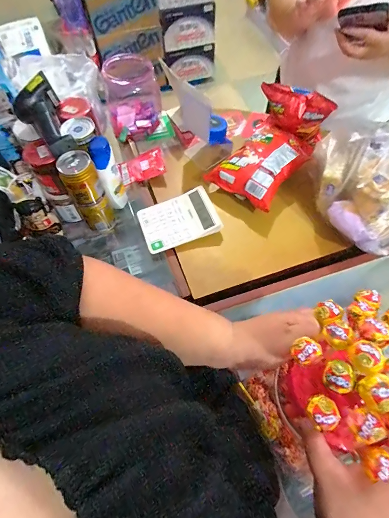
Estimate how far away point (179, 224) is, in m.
0.629
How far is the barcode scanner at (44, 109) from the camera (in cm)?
53.8
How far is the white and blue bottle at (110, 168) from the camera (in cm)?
61.9
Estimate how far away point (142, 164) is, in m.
0.721
